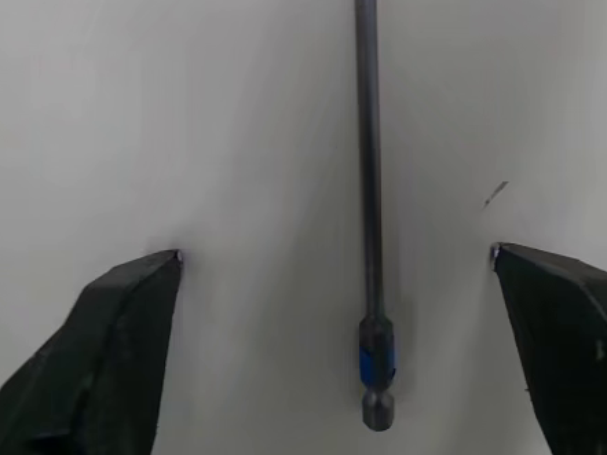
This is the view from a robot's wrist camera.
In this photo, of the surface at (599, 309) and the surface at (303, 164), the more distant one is the surface at (303, 164).
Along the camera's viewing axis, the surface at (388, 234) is 10.3cm out.
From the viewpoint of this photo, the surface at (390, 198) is 10.2cm away.
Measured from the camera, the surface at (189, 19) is 9.1cm away.
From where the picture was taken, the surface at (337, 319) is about 10.7cm away.
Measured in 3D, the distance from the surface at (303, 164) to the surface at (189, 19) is 3.2cm.
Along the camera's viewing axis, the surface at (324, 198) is 10.1cm out.
